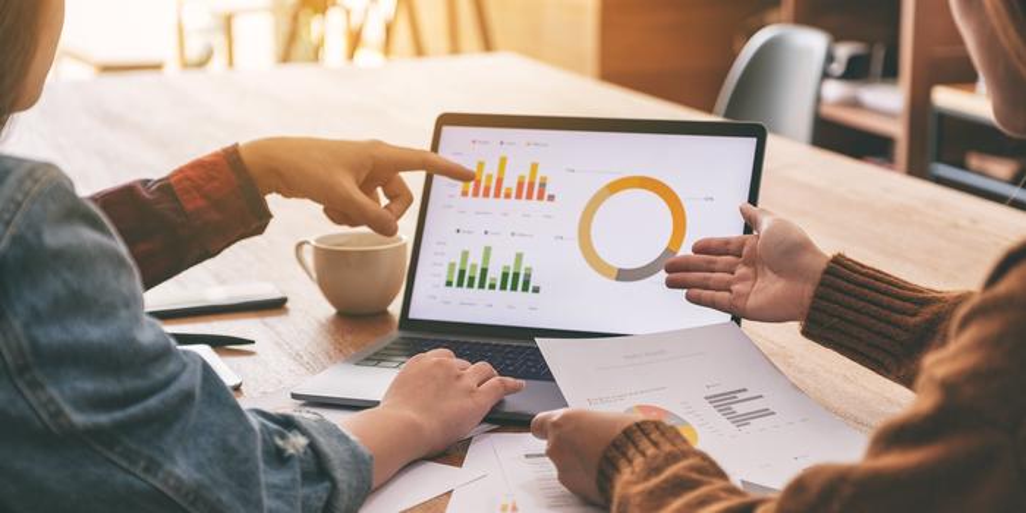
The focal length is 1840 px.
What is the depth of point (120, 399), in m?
1.130
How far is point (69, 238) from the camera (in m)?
1.125
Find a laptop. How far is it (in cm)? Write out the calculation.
Position in the image: (556, 242)
Edges: (292, 392), (762, 128)
Size in pixels = √((762 − 292)² + (392 − 128)²) = 539 px
Physical size ≈ 44.9 cm
Distance from the camera = focal length × physical size ÷ size in pixels = 1840 × 44.9 ÷ 539 = 153.3 cm
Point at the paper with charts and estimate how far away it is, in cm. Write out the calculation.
Position in the image: (708, 399)
Edges: (538, 340), (861, 455)
Size in pixels = √((861 − 538)² + (455 − 340)²) = 343 px
Physical size ≈ 25.3 cm
Distance from the camera = focal length × physical size ÷ size in pixels = 1840 × 25.3 ÷ 343 = 135.7 cm
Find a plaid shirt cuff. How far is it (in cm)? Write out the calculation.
Position in the image: (220, 200)
Edges: (200, 159), (239, 239)
Size in pixels = √((239 − 200)² + (239 − 159)²) = 89 px
Physical size ≈ 7.7 cm
Distance from the camera = focal length × physical size ÷ size in pixels = 1840 × 7.7 ÷ 89 = 159.2 cm
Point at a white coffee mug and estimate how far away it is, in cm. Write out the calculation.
Position in the image: (356, 270)
Edges: (296, 258), (403, 277)
Size in pixels = √((403 − 296)² + (277 − 258)²) = 109 px
Physical size ≈ 9.5 cm
Distance from the camera = focal length × physical size ÷ size in pixels = 1840 × 9.5 ÷ 109 = 160.4 cm
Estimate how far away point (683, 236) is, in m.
1.507
